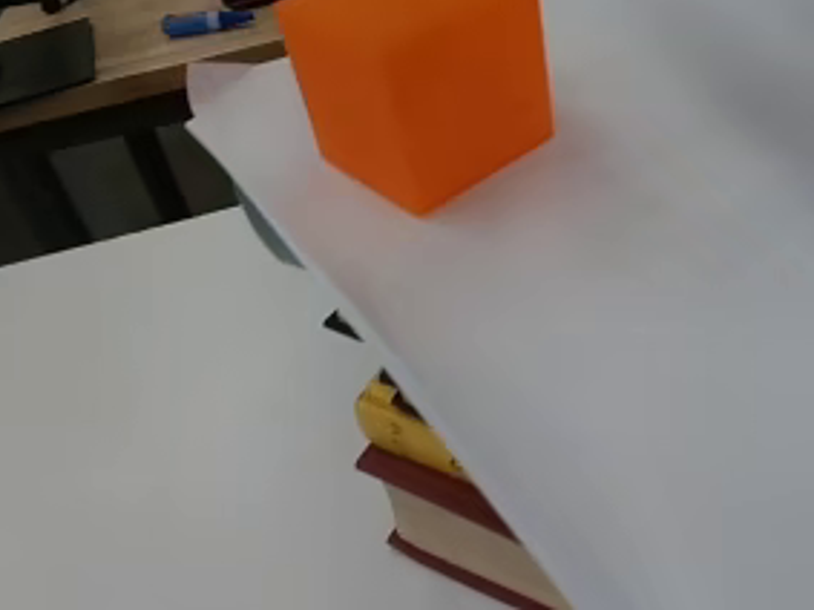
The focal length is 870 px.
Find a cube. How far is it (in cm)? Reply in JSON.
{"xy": [415, 61], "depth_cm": 16.7}
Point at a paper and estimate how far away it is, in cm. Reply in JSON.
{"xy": [585, 352], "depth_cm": 15.0}
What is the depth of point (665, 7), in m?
0.230
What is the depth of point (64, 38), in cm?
109.0
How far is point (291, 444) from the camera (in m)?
0.366
